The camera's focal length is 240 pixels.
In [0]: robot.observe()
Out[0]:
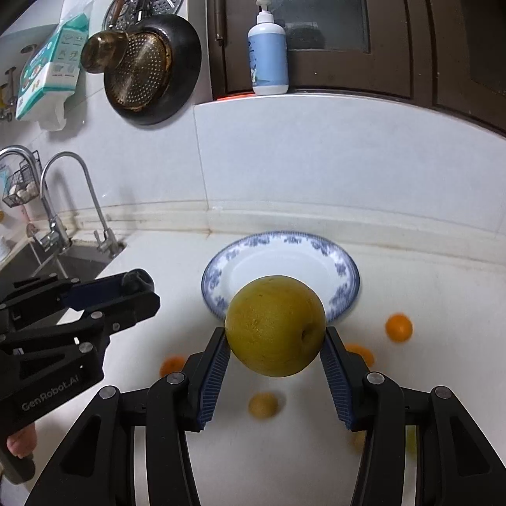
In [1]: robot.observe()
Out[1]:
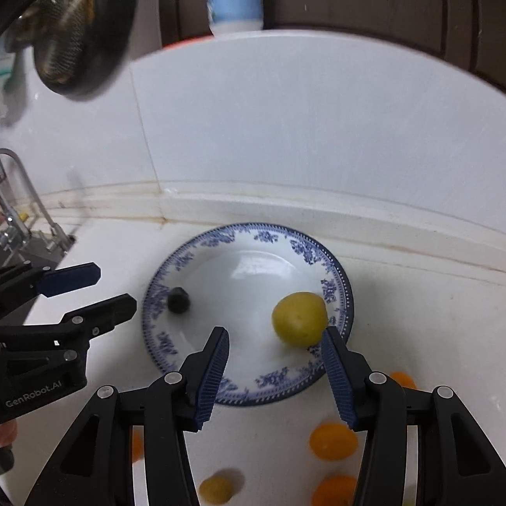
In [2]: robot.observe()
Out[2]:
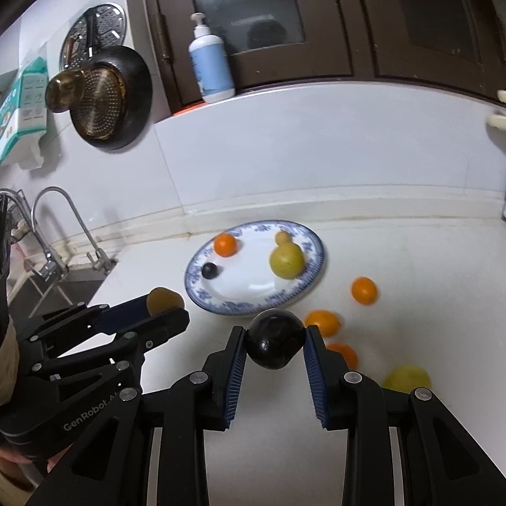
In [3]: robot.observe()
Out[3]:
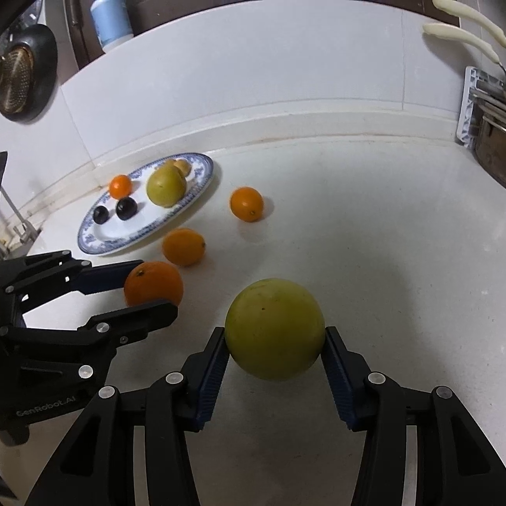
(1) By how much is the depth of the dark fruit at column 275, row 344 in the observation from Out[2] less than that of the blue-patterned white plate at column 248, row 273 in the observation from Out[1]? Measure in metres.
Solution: 0.162 m.
